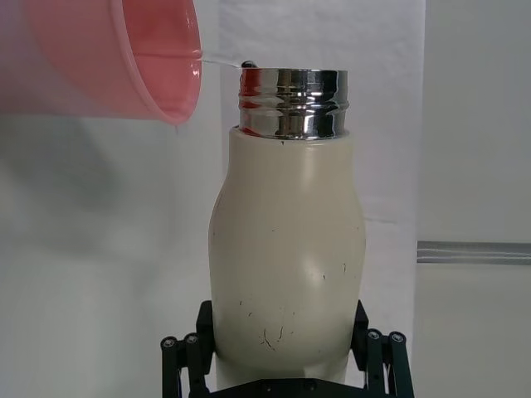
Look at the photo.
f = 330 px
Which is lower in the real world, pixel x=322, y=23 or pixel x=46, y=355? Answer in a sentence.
Pixel x=46, y=355 is lower.

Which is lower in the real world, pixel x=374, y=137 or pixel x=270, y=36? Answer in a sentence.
Pixel x=270, y=36 is lower.

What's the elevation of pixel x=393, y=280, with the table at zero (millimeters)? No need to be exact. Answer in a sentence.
It's 250 millimetres up.

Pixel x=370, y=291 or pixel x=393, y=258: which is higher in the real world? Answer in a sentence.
Pixel x=393, y=258 is higher.

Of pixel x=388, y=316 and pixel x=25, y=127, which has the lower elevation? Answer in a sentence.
Pixel x=25, y=127 is lower.

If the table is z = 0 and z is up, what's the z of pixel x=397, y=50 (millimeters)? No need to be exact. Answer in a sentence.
It's 250 millimetres up.

